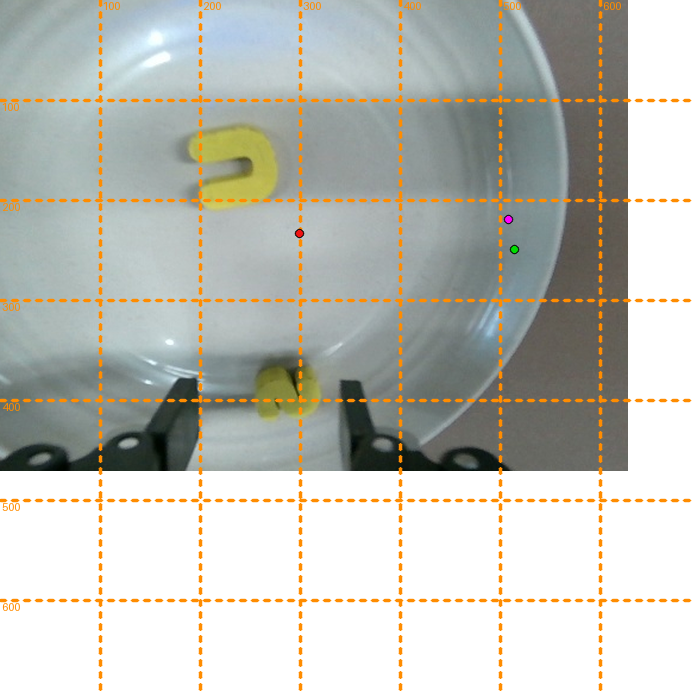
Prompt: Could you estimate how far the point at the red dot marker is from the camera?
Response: 152 mm, roughly.

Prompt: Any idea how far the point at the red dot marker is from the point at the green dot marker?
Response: Roughly 71 mm in a straight line.

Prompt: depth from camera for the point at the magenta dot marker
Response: Its depth is about 151 mm.

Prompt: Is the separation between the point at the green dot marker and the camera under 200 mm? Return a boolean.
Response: true

